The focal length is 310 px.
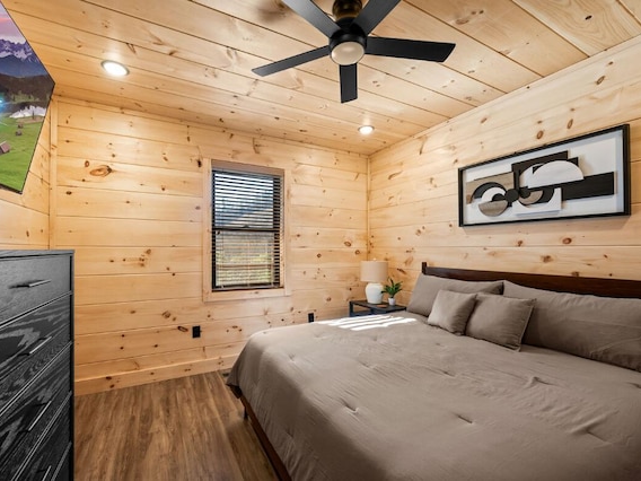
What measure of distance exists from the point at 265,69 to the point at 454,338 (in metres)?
2.12

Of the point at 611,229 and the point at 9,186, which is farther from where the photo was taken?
the point at 611,229

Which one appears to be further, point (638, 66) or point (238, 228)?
point (238, 228)

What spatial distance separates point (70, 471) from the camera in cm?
144

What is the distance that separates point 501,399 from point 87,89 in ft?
11.1

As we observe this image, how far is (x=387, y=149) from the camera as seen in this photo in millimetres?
3880

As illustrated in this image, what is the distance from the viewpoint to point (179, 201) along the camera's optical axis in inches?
115

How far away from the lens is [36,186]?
2.14m

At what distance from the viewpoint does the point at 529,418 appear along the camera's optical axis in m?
1.14

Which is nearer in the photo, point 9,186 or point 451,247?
point 9,186

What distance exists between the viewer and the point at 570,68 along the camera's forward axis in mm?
2277

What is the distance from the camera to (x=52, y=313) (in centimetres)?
117

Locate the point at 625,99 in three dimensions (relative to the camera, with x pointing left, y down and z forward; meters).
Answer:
(-1.93, -0.89, 2.05)

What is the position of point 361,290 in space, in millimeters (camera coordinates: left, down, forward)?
(-522, 654, 4013)

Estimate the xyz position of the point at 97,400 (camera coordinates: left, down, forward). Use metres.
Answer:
(1.83, 1.30, 2.40)

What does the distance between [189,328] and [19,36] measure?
7.93 ft

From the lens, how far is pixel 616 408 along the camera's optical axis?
122 centimetres

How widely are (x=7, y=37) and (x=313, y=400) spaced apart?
2059mm

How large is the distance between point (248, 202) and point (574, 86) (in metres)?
2.91

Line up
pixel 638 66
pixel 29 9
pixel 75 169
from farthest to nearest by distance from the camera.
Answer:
1. pixel 75 169
2. pixel 638 66
3. pixel 29 9

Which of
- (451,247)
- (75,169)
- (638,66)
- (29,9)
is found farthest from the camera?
(451,247)

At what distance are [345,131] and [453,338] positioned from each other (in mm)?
2320

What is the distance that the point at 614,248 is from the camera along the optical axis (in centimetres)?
210
